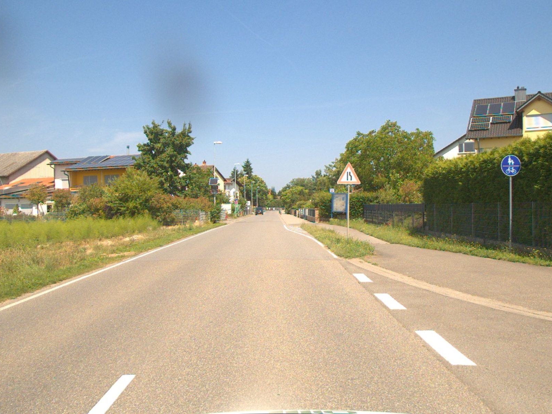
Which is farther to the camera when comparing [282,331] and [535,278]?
[535,278]

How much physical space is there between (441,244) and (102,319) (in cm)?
1573

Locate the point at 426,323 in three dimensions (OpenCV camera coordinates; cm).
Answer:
(201, 149, 743)

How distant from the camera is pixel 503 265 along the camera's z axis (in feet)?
46.4

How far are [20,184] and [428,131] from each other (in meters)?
56.0

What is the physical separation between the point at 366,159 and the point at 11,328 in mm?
49544

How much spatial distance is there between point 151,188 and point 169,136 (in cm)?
1169

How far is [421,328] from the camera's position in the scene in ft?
23.4

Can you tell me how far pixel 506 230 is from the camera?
18291mm

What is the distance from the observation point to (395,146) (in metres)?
55.2

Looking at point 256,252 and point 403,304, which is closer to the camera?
point 403,304

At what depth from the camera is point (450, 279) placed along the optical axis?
38.3 feet

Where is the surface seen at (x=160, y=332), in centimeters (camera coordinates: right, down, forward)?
(-141, 146, 682)

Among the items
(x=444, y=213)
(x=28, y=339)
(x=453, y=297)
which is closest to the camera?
(x=28, y=339)

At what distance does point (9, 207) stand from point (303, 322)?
6560 cm

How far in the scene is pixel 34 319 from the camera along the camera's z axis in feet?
26.2

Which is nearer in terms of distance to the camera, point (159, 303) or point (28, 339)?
point (28, 339)

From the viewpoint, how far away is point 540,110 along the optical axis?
4545 centimetres

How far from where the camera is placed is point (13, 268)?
13899mm

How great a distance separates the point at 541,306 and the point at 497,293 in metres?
1.30

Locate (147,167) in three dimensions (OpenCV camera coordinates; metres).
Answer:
(-12.43, -3.62, 54.12)

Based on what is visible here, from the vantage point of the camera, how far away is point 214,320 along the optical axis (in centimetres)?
758

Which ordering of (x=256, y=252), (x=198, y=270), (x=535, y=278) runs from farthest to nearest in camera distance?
(x=256, y=252) → (x=198, y=270) → (x=535, y=278)
